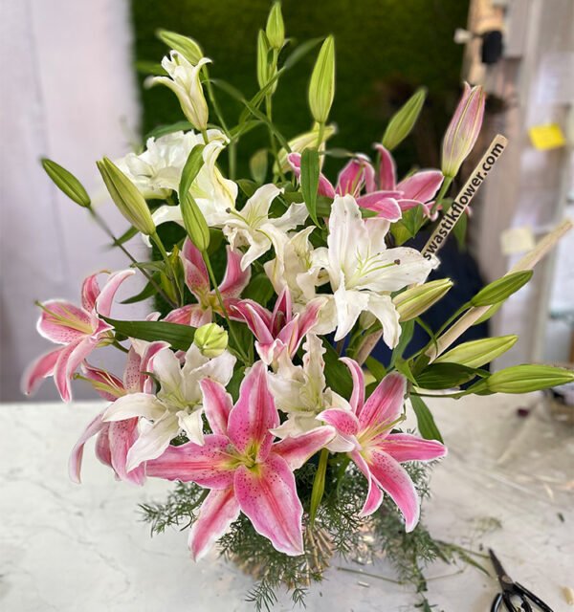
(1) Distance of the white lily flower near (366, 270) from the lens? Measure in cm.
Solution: Along the camera's viewing axis, the white lily flower near (366, 270) is 87.8 centimeters out.
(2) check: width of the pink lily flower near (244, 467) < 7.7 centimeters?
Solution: No
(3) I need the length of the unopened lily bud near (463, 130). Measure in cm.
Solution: In real life, the unopened lily bud near (463, 130) is about 9.3 centimeters long.
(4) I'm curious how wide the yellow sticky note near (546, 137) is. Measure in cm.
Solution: The true width of the yellow sticky note near (546, 137) is 8.4 centimeters.
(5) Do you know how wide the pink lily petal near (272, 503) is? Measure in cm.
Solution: A grasp on the pink lily petal near (272, 503) requires a jaw opening of about 4.8 centimeters.
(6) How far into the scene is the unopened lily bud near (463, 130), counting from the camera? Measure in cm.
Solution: The camera depth at the unopened lily bud near (463, 130) is 94.8 centimeters.
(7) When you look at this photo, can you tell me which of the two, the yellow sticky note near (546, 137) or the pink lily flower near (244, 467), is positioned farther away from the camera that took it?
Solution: Out of the yellow sticky note near (546, 137) and the pink lily flower near (244, 467), the one further from the camera is the yellow sticky note.
